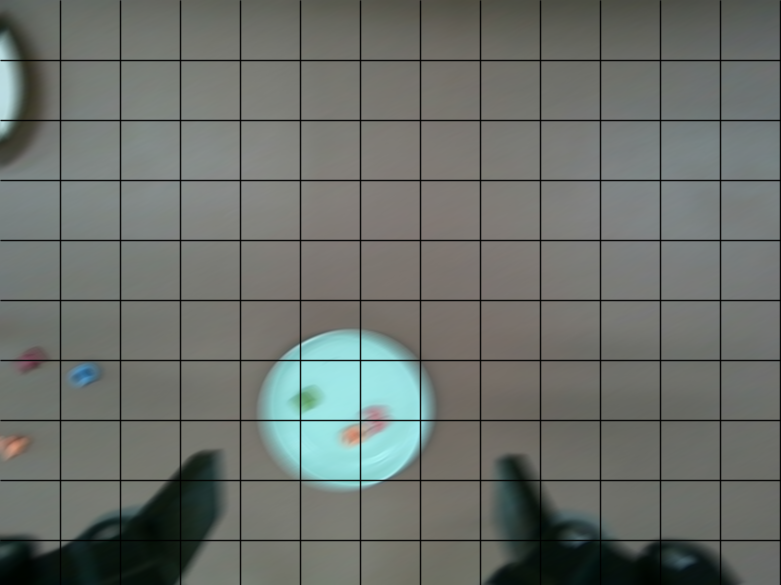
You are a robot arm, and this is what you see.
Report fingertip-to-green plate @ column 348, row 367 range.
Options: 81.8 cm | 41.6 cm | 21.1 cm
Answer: 41.6 cm
